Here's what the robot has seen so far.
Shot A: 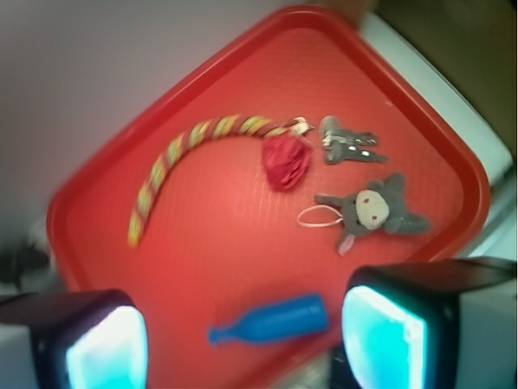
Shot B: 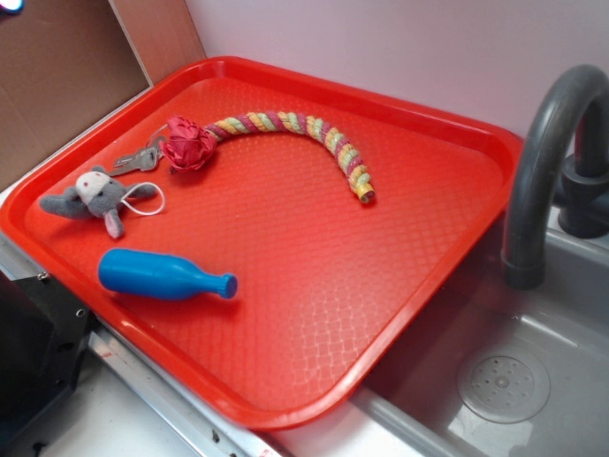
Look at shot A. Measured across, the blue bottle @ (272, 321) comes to 3 cm.
